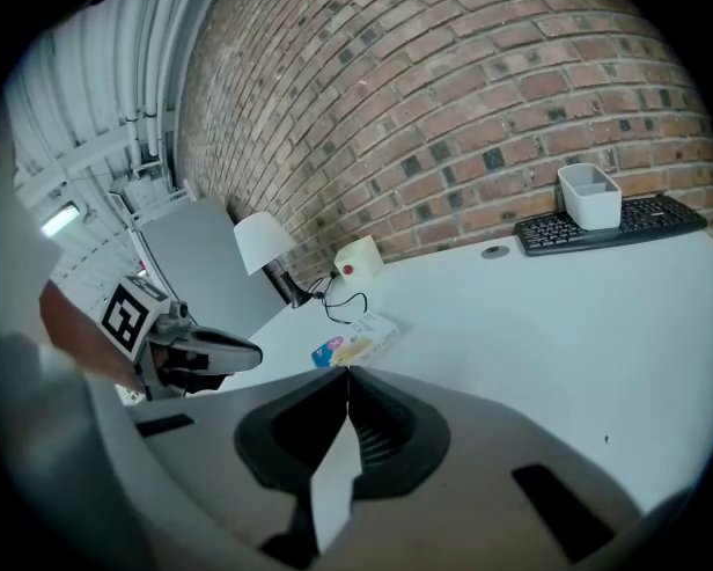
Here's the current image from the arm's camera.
**Question:** How far is the surface at (498,269) from where the picture was taken?
**Answer:** Approximately 25.9 centimetres

**Question:** Does the surface at (427,275) or the surface at (323,160) sit farther from the camera?
**Answer:** The surface at (323,160)

**Question:** Please determine how far apart the surface at (427,275) and the surface at (498,269) are.
**Answer:** Approximately 14.6 centimetres

**Question:** How much farther from the viewer is the surface at (394,258) than the surface at (384,339)?
**Answer:** Approximately 30.1 centimetres

**Question:** Give me the range from the camera to the surface at (303,181).
**Answer:** Approximately 55.3 centimetres

**Question:** How far from the camera would you say the surface at (287,328) is?
**Answer:** Approximately 51.3 centimetres

**Question:** How long would a straight line from the surface at (303,181) to the surface at (287,328) be?
**Answer:** Approximately 50.9 centimetres

**Question:** How far from the surface at (384,339) is the surface at (323,160)?
**Answer:** Approximately 53.8 centimetres

